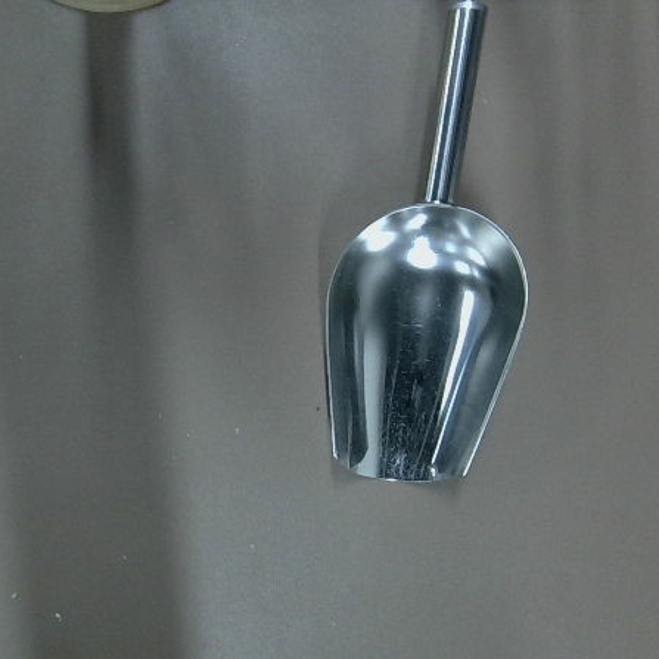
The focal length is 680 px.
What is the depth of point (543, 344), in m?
0.368
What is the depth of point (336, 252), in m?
0.370
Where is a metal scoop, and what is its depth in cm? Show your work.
Pixel: (426, 342)
Edges: (373, 222), (527, 278)
Size in pixels = √((527 − 373)² + (278 − 222)²) = 164 px
Actual size ≈ 7.8 cm
Depth = focal length × actual size / size in pixels = 680 × 7.8 / 164 = 32.3 cm
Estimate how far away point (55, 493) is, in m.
0.373
